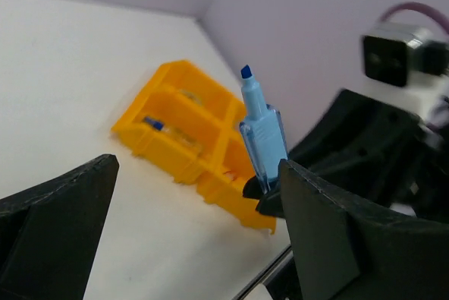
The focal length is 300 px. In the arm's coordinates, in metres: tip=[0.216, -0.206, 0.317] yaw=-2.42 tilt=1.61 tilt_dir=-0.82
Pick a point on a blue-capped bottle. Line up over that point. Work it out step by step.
Blue-capped bottle: pixel (261, 128)
Spot straight below the gripper: (48, 293)
Error right in the image ≈ 0.032 m
Error up in the image ≈ 0.027 m
Image right, in the arm's axes = (cos(yaw), sin(yaw)) = (cos(-2.42), sin(-2.42)) = (-0.751, -0.661)
Image up, in the arm's axes = (-sin(yaw), cos(yaw)) = (0.661, -0.751)
Move = error right × image right + error up × image up = 0.032 × (-0.751, -0.661) + 0.027 × (0.661, -0.751) = (-0.006, -0.041) m
Target = tip + move = (0.216, -0.206) + (-0.006, -0.041) = (0.210, -0.247) m
Length of the move = √((-0.006)² + (-0.041)²) = 0.041 m
Lined up before moving (within 0.02 m)? 0.041 ≥ 0.02, so no
